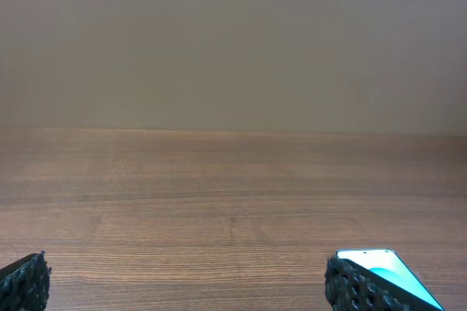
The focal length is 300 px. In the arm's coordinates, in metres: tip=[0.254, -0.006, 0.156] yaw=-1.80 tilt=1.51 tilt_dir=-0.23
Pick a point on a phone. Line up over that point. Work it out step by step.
Phone: at (381, 261)
Going straight down, the gripper lands: below the image
Error right in the image ≈ 0.210 m
Error up in the image ≈ 0.159 m
Image right, in the arm's axes = (cos(yaw), sin(yaw)) = (cos(-1.80), sin(-1.80)) = (-0.227, -0.974)
Image up, in the arm's axes = (-sin(yaw), cos(yaw)) = (0.974, -0.227)
Move = error right × image right + error up × image up = 0.210 × (-0.227, -0.974) + 0.159 × (0.974, -0.227) = (0.107, -0.241) m
Target = tip + move = (0.254, -0.006) + (0.107, -0.241) = (0.361, -0.247) m
Distance to move = √(0.107² + (-0.241)²) = 0.264 m
Lined up already (within 0.02 m)? 0.264 ≥ 0.02, so no
